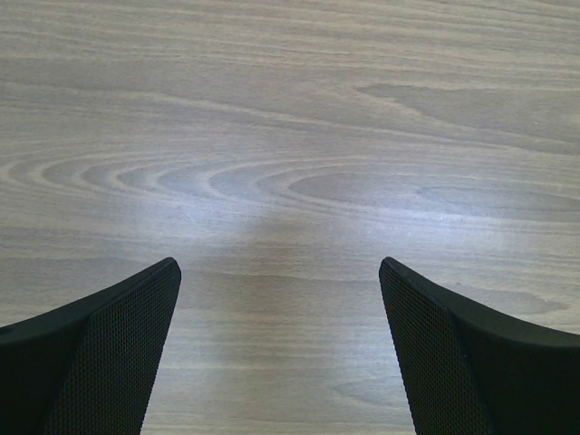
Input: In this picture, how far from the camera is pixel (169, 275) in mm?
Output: Roughly 137 mm.
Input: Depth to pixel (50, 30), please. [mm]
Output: It's 242 mm away.
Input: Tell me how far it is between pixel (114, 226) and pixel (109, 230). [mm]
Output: The distance is about 5 mm.
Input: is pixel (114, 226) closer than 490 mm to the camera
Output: Yes
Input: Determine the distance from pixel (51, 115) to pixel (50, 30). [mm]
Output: About 59 mm, straight-line.
